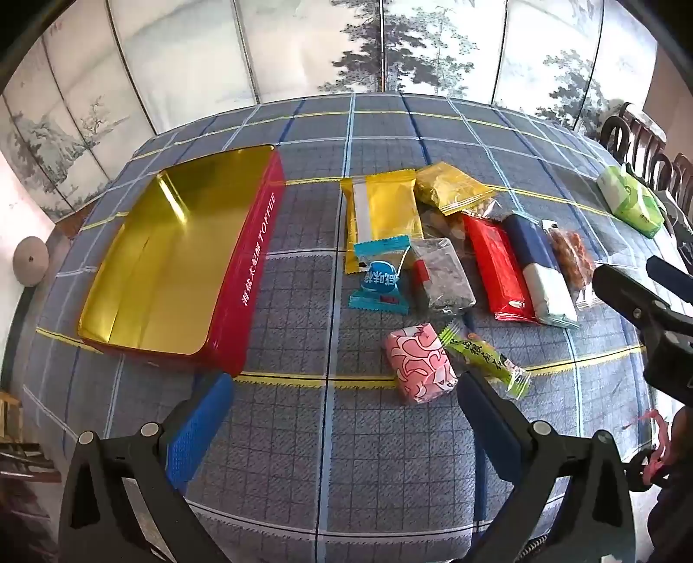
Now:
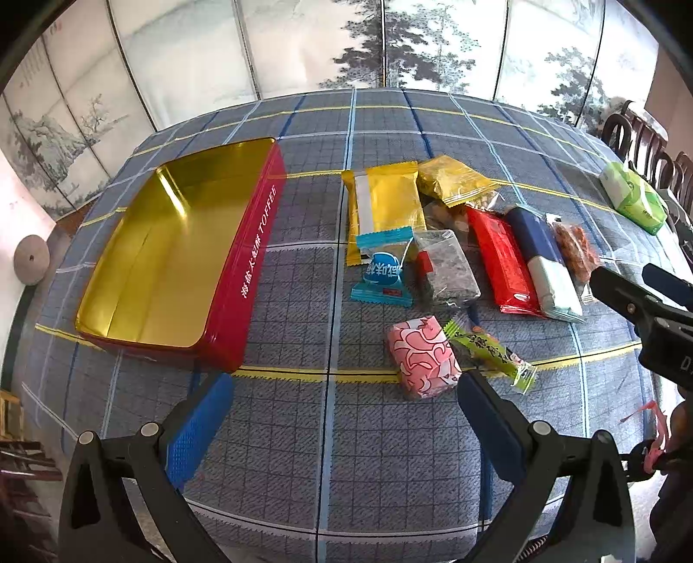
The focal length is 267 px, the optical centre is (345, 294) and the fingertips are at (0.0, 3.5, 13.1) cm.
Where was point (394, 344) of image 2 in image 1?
[390, 351]
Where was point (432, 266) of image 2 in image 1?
[429, 275]
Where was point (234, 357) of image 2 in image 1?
[236, 363]
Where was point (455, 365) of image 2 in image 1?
[450, 371]
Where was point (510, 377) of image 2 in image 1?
[504, 383]
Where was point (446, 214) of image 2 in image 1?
[443, 222]
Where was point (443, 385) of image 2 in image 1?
[438, 391]
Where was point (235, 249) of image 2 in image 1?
[236, 256]
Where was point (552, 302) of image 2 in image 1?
[546, 309]
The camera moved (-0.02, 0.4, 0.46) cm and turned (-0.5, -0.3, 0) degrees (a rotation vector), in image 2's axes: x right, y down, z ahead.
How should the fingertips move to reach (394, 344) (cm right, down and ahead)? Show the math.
Same point in image 1: (390, 351)
Lens distortion: small
Corrected for the turn = (390, 351) rotated by (0.5, 0.3, 0) degrees = (391, 349)
Parallax in y = 349 - 344 = 5 px, too small to triangulate
Depth by eye: about 16.0 cm
Right of the camera = (x - centre x) * depth / focal length = (394 - 345) * 16.0 / 267 = 2.9 cm
Down from the camera = (y - centre y) * depth / focal length = (344 - 294) * 16.0 / 267 = 3.0 cm
From the fingertips = (right, down, depth) - fingertips = (2.9, 3.0, 16.0) - (0.0, 3.5, 13.1) = (2.9, -0.5, 2.9) cm
Would closing now pinch that exact spot? no
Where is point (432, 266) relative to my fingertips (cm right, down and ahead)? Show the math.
Same point in image 1: (429, 275)
Lens distortion: small
Corrected for the turn = (429, 275) rotated by (0.5, 0.3, 0) degrees = (431, 273)
Parallax in y = 273 - 266 = 7 px, too small to triangulate
Depth by eye: about 17.6 cm
Right of the camera: about 6.0 cm
Down from the camera: about -1.9 cm
From the fingertips = (right, down, depth) - fingertips = (6.0, -1.9, 17.6) - (0.0, 3.5, 13.1) = (6.0, -5.4, 4.5) cm
Would closing now pinch that exact spot? no
